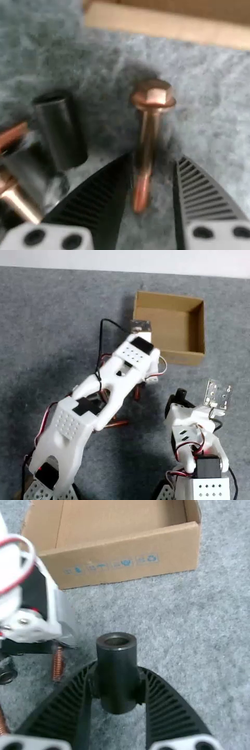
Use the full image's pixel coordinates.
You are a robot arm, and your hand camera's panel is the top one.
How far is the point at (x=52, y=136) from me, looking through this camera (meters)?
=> about 0.107 m
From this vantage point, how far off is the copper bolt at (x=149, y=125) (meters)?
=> about 0.108 m
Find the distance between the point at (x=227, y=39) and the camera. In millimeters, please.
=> about 52 mm
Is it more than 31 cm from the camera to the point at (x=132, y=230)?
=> no
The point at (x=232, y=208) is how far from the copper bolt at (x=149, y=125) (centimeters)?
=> about 4.8 cm
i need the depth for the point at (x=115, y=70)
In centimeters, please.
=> about 10.7 cm
